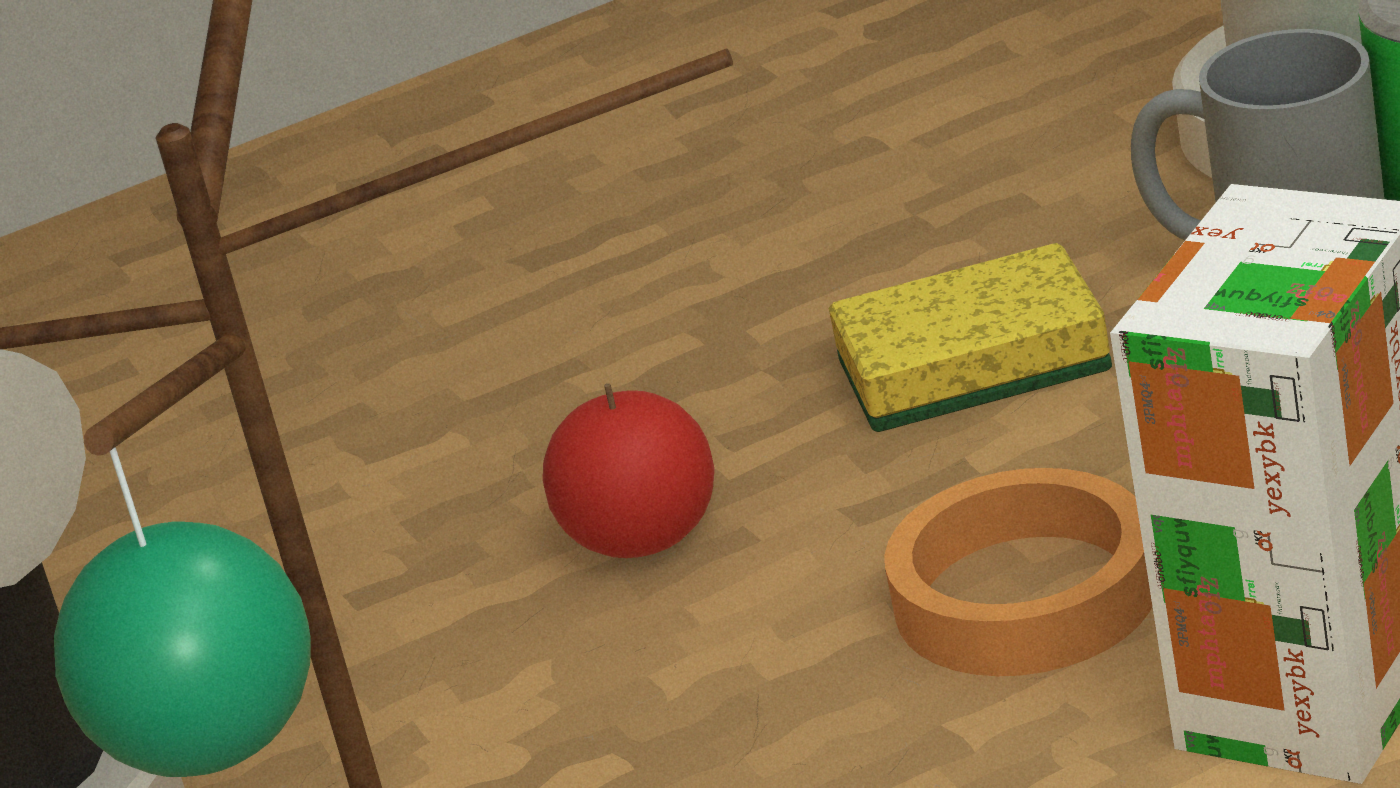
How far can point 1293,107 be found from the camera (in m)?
1.42

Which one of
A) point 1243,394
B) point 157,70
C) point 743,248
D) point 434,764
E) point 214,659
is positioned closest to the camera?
point 214,659

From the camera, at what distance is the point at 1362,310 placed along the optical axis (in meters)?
1.18

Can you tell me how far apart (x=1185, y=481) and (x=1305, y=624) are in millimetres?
61

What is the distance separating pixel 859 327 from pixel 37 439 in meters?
0.38

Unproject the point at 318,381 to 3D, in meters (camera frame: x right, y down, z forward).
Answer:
(-0.162, -0.005, 1.594)

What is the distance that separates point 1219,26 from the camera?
67.57 inches

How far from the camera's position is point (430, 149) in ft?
5.78

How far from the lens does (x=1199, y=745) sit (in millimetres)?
1260

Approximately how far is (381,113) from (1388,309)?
721mm

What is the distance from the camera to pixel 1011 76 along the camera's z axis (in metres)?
1.71

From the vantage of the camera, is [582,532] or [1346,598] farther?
[582,532]

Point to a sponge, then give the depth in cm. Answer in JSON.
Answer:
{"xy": [969, 337], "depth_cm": 147.0}

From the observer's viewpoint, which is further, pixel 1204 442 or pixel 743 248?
pixel 743 248

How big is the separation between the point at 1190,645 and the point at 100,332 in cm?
38.3

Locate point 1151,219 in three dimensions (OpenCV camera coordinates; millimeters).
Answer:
(190, -73, 1577)

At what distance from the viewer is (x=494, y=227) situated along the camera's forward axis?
1.68 metres

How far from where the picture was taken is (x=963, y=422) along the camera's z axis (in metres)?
1.47
